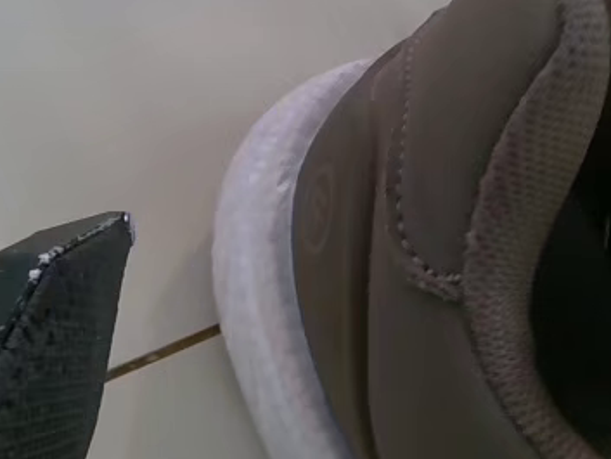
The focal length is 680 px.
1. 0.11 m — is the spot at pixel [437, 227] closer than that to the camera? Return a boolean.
true
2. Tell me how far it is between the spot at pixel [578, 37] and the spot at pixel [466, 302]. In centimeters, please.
Roughly 2.9 cm in a straight line.
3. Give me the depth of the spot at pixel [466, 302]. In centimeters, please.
Its depth is about 7.2 cm.
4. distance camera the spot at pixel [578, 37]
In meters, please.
Close to 0.066 m.
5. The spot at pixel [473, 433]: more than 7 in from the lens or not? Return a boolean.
false
